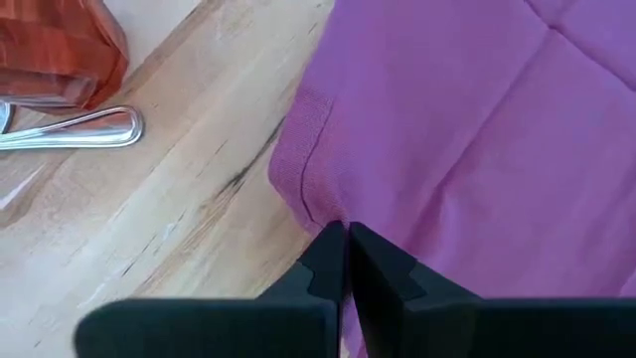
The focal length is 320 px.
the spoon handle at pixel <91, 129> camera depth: 16.6 centimetres
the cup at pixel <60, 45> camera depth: 13.0 centimetres
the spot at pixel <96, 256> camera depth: 16.4 centimetres
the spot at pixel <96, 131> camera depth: 16.6 centimetres
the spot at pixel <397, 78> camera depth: 17.9 centimetres
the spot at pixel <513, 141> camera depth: 18.4 centimetres
